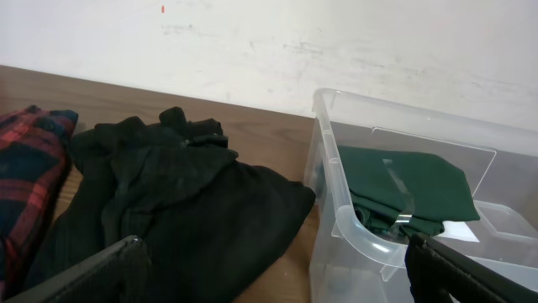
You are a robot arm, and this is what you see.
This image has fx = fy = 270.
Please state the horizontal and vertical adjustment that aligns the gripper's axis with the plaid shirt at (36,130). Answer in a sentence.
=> Move the gripper 27.8 cm left and 4.5 cm down.
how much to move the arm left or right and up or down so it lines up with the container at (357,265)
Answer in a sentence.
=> Adjust 5.9 cm right and 7.5 cm down.
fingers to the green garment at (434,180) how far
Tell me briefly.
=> Something like 32.2 cm.
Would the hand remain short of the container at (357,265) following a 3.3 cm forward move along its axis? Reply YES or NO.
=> YES
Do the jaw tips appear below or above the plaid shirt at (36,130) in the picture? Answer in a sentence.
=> In the picture, the jaw tips are below the plaid shirt at (36,130).
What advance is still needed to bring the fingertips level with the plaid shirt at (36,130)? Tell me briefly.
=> About 22.8 cm.
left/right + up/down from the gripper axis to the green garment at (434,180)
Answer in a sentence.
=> It's 20.6 cm right and 11.0 cm down.
